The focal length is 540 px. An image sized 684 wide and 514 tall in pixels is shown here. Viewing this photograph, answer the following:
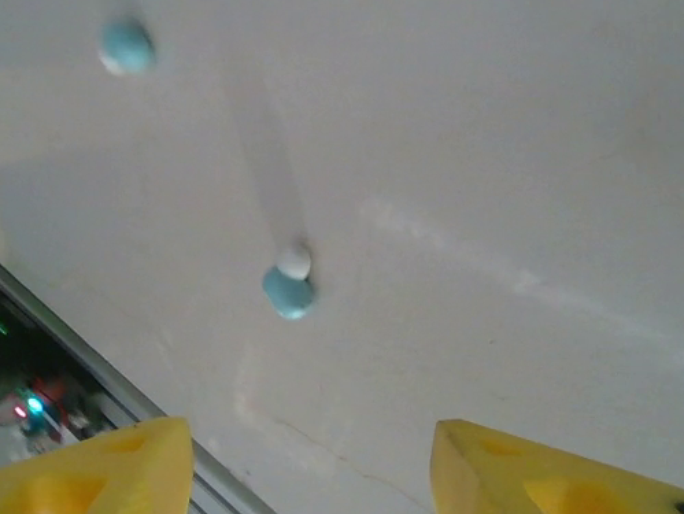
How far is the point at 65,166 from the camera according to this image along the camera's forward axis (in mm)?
280

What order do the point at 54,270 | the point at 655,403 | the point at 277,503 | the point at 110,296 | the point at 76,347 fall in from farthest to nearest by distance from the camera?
the point at 76,347, the point at 54,270, the point at 110,296, the point at 277,503, the point at 655,403

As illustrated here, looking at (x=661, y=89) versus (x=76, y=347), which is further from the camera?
(x=76, y=347)

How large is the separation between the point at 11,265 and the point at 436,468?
386 mm

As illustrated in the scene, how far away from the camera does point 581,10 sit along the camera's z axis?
0.12 m

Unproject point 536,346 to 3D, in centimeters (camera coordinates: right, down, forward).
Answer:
(5.5, 2.5, 15.8)

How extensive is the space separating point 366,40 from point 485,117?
4.1 cm

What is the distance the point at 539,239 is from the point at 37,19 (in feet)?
0.82

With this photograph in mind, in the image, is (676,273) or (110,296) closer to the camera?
(676,273)

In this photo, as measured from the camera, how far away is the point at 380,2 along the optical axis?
0.485 ft

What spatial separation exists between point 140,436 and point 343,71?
0.12 meters

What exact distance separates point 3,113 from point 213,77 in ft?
0.61

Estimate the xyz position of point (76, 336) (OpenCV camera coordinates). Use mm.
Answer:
(-184, 55, 360)

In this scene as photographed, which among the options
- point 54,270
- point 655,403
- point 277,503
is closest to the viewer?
point 655,403

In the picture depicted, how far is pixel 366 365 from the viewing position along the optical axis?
7.87 inches

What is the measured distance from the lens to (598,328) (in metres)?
0.15

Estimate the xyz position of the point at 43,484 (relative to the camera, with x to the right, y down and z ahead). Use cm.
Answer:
(-3.9, 3.0, 6.8)

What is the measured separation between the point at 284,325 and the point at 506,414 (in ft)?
0.30

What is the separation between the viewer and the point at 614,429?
0.503ft

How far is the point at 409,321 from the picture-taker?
0.596ft

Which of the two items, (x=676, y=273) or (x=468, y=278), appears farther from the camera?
(x=468, y=278)

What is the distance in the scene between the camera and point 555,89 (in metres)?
0.13

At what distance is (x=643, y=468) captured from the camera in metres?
0.15
